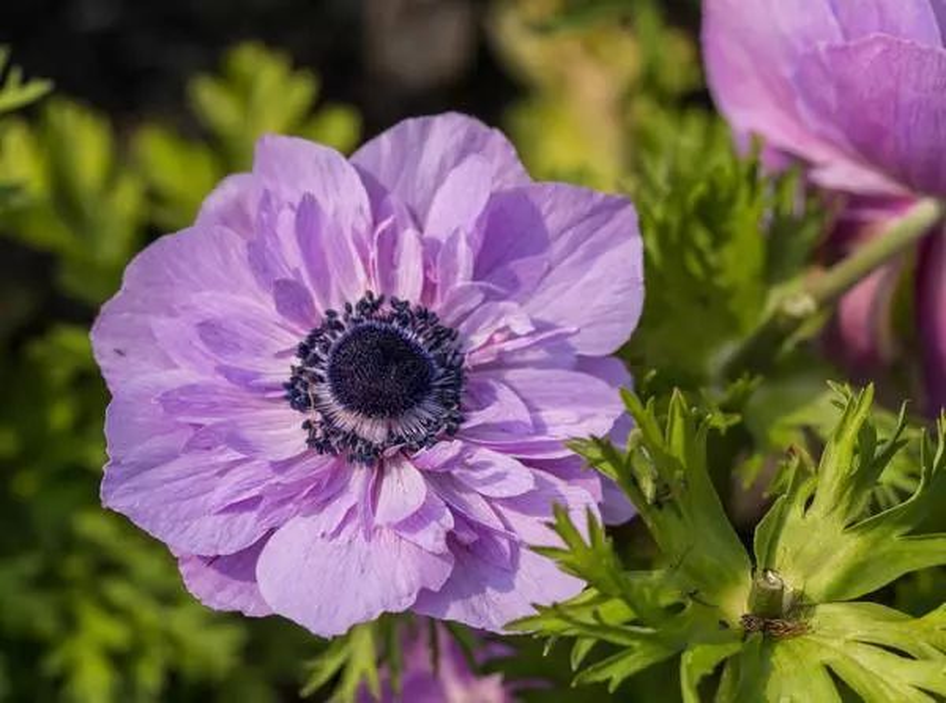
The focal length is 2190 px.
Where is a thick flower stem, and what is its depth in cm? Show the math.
Position in the image: (831, 289)
Edges: (724, 372), (943, 202)
Size in the image = sqrt((943 - 724)^2 + (372 - 202)^2) = 277 px
Real size: about 4.1 cm
Depth = focal length * real size / size in the image = 2190 * 4.1 / 277 = 32.4 cm
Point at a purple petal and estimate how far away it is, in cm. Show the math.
Position in the image: (344, 576)
Edges: (257, 576), (448, 574)
Size in the image = sqrt((448 - 257)^2 + (576 - 574)^2) = 191 px
Real size: about 2.3 cm
Depth = focal length * real size / size in the image = 2190 * 2.3 / 191 = 26.4 cm
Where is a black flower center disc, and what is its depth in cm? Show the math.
Position in the image: (377, 380)
Edges: (290, 404), (462, 355)
Size in the image = sqrt((462 - 290)^2 + (404 - 355)^2) = 179 px
Real size: about 2.2 cm
Depth = focal length * real size / size in the image = 2190 * 2.2 / 179 = 26.9 cm
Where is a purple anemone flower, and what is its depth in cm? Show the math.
Position in the image: (372, 380)
Edges: (136, 522), (633, 215)
Size in the image = sqrt((633 - 136)^2 + (522 - 215)^2) = 584 px
Real size: about 7.3 cm
Depth = focal length * real size / size in the image = 2190 * 7.3 / 584 = 27.4 cm
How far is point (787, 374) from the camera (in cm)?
33.2
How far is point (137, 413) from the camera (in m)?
0.268
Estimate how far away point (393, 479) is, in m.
0.271
